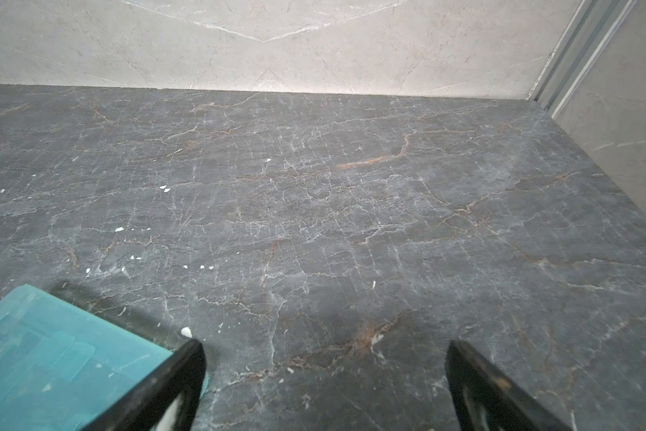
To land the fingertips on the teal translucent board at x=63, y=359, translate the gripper 168 mm to the left, 61 mm down and 36 mm forward.
